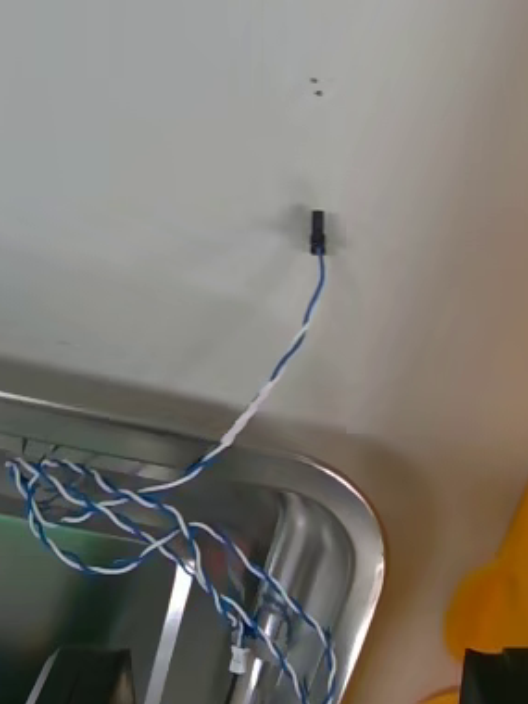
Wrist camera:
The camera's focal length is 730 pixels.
How much distance separates the camera from the spot at pixel column 286, row 401?
22.4 cm.
between the spot at pixel column 30, row 67 and the spot at pixel column 249, row 551 which is further from camera
The spot at pixel column 249, row 551.
How far away does the spot at pixel column 440, row 273 sit from the point where this was shot?
20.9 cm.
